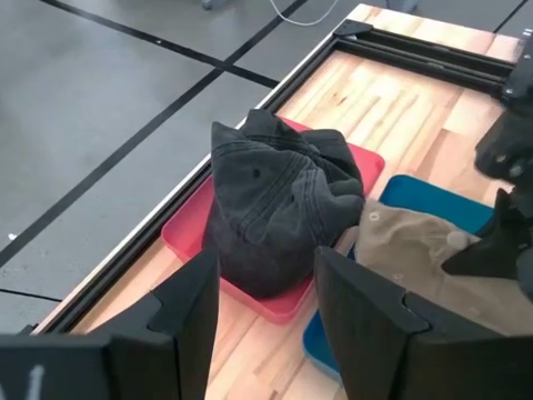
<question>If the dark hat @ [289, 200] shifted slightly right in the frame, would the horizontal distance between the dark hat @ [289, 200] and the beige hat @ [409, 240] shrink?</question>
<answer>Yes</answer>
<question>Which way should I push the beige hat @ [409, 240] to get it closer to the dark hat @ [289, 200]: left or right, from the camera's view?</question>
<answer>Left</answer>
